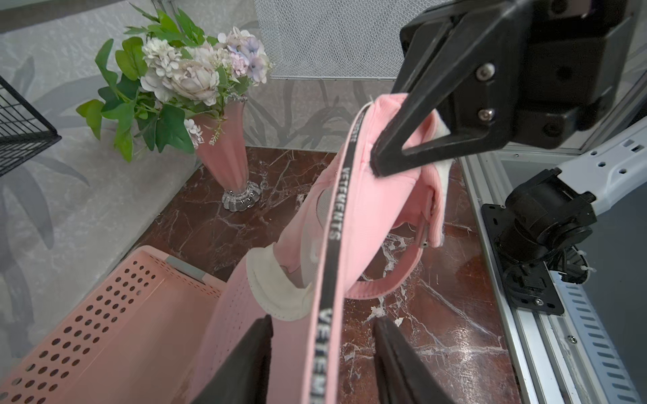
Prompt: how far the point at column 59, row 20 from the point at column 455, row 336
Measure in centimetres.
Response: 79.8 centimeters

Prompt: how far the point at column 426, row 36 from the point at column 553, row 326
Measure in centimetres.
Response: 43.6 centimeters

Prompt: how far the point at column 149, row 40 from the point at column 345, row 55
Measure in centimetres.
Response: 39.3 centimeters

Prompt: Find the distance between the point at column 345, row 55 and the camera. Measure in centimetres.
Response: 53.5 centimeters

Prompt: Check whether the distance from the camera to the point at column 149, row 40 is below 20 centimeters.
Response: no

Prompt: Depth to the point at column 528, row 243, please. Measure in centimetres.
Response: 35.3 centimeters

